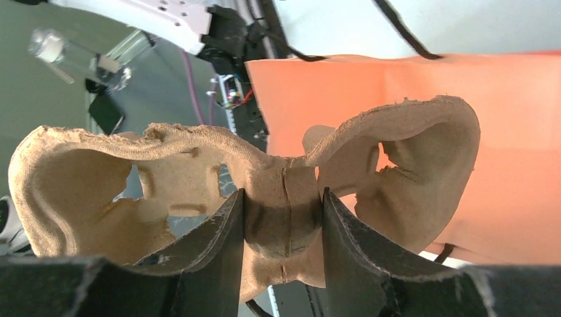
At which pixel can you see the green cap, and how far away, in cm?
green cap not found
